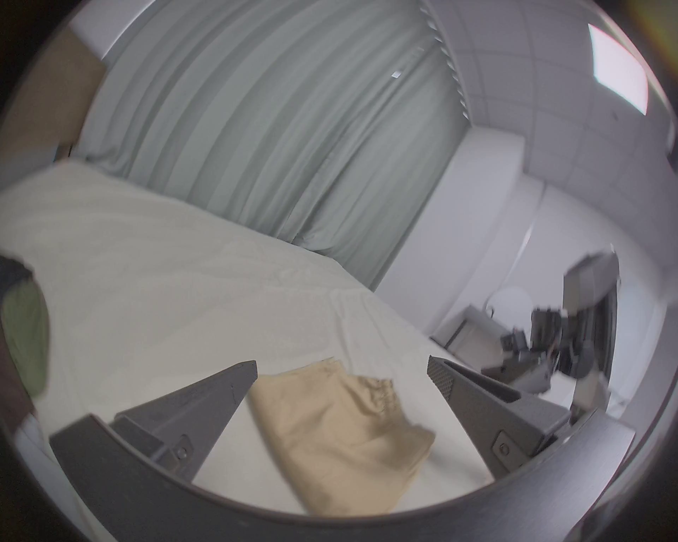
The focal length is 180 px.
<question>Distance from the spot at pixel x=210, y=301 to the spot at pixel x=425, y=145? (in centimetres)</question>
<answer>209.7 centimetres.</answer>
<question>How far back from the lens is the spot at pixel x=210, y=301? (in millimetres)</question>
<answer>340 millimetres.</answer>
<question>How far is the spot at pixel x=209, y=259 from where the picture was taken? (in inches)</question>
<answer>18.7 inches.</answer>
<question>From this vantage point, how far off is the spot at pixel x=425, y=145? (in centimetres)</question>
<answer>150.0 centimetres.</answer>
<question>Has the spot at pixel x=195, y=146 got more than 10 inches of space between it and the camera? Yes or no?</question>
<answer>Yes.</answer>
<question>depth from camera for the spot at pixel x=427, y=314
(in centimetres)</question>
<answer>181.6 centimetres.</answer>
